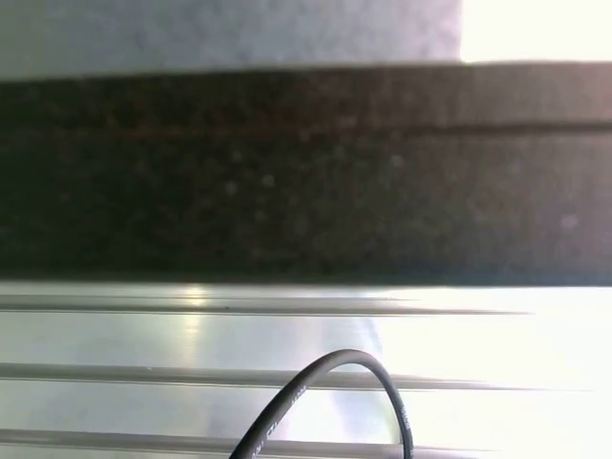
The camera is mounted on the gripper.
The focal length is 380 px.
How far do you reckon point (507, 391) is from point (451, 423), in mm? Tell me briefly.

Around 34 mm, point to point.

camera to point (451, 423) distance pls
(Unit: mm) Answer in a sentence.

Point (451, 423) sits about 200 mm away.

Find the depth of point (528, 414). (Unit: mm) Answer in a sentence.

I'd estimate 197 mm.

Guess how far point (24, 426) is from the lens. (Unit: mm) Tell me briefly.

226 mm.

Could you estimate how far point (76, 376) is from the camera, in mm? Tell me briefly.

224 mm.

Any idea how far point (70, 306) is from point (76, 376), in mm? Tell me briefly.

Approximately 42 mm.

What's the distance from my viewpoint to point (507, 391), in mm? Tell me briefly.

Somewhere near 199 mm.

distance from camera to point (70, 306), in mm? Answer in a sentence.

It's roughly 223 mm from the lens.

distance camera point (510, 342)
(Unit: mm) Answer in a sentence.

The camera is 202 mm from point (510, 342).

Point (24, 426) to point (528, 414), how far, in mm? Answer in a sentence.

My estimate is 289 mm.

